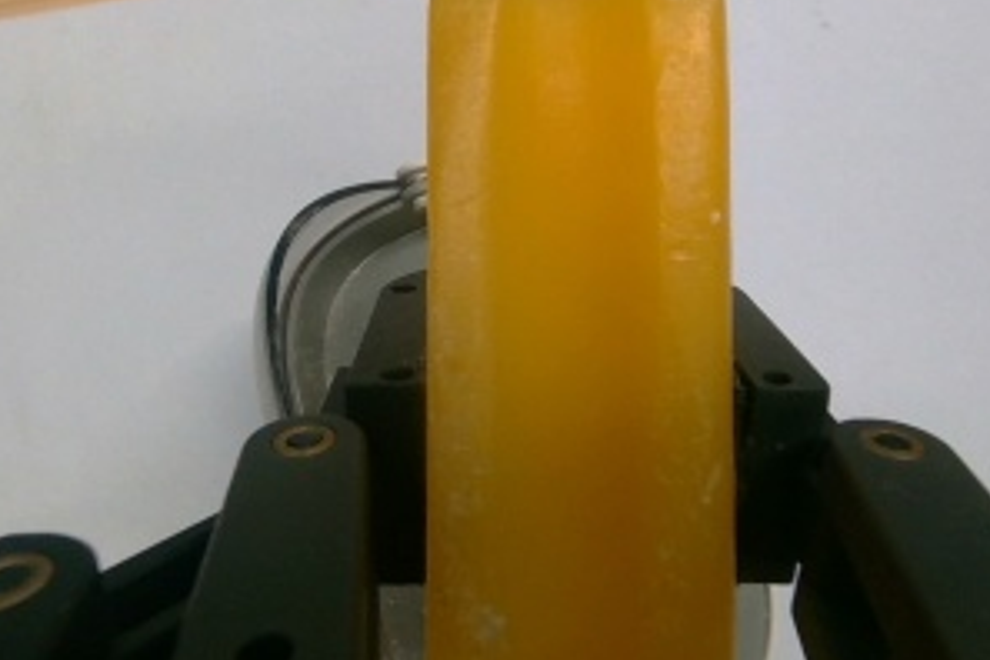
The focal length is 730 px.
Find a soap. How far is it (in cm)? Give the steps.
Position in the image: (581, 471)
Edges: (428, 351), (728, 351)
Size in pixels = 728 − 428 = 300 px
Physical size ≈ 3.0 cm
Distance = focal length × physical size / size in pixels = 730 × 3.0 / 300 = 7.3 cm
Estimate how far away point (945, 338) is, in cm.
21.6
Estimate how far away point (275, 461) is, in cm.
7.4
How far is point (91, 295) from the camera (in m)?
0.184
